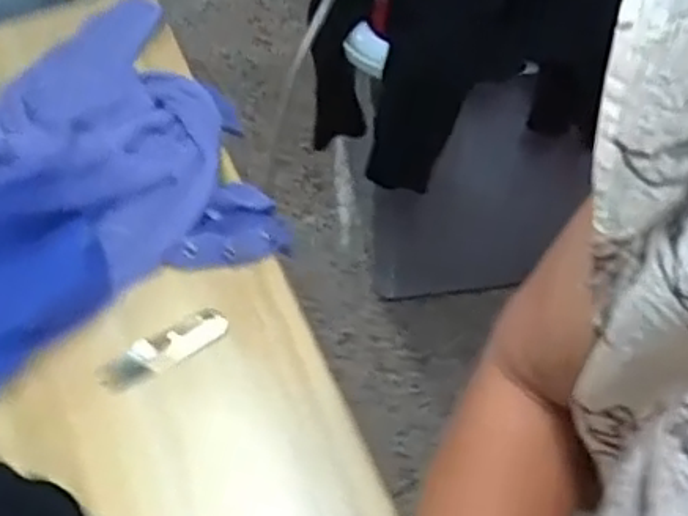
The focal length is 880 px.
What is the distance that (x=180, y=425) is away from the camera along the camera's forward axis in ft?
2.185

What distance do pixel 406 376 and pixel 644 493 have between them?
45.60 inches

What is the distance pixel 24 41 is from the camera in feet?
2.812

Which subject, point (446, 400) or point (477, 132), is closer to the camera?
point (477, 132)

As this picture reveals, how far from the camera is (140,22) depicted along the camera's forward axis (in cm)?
83.1

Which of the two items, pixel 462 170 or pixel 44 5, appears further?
pixel 462 170

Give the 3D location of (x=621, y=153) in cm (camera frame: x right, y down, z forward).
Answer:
(8.9, -3.4, 28.2)

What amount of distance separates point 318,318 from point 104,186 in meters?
0.810

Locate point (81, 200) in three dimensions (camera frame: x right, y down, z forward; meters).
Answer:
(-0.207, -0.045, 0.697)

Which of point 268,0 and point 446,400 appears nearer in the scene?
point 446,400

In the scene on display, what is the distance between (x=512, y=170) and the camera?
1.158 meters

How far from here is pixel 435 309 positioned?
4.880 ft

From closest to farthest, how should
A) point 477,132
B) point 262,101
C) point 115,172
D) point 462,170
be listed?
point 115,172
point 477,132
point 462,170
point 262,101

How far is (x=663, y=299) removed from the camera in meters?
0.250

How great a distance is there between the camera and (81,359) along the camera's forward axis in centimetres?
68.2

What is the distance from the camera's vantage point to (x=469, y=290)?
1.479 m

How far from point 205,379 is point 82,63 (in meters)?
0.316

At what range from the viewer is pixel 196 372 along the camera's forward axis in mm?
681

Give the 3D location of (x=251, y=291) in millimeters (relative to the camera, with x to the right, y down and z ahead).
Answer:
(-74, 27, 707)

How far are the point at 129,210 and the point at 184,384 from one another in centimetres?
14.9

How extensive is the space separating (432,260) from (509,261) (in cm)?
12.5

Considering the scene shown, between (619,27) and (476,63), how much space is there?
2.191 ft

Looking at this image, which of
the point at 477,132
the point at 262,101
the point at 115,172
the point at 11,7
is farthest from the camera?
the point at 262,101
